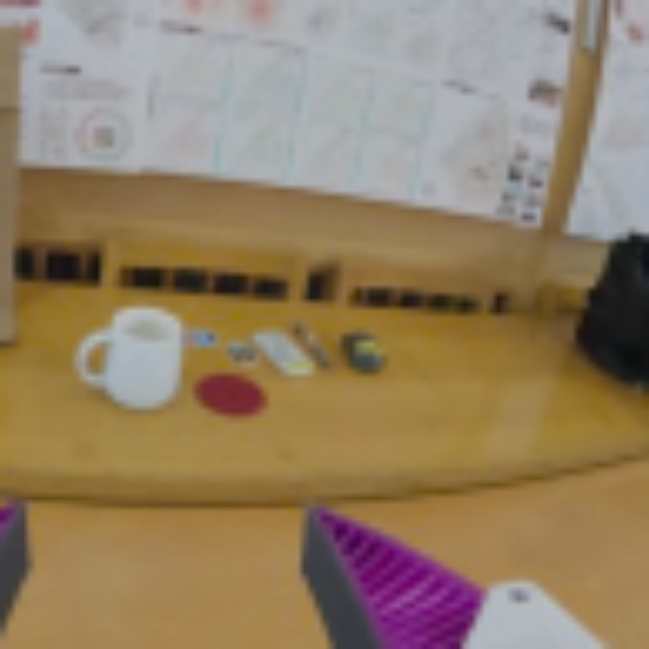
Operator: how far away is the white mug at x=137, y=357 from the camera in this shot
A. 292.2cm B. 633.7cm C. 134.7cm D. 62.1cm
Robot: D. 62.1cm
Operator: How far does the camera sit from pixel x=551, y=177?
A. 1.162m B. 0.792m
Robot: A. 1.162m
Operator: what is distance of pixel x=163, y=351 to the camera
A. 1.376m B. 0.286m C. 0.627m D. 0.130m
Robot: C. 0.627m
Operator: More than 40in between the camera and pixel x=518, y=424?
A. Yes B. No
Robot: B. No
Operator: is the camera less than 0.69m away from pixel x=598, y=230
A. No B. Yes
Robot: A. No
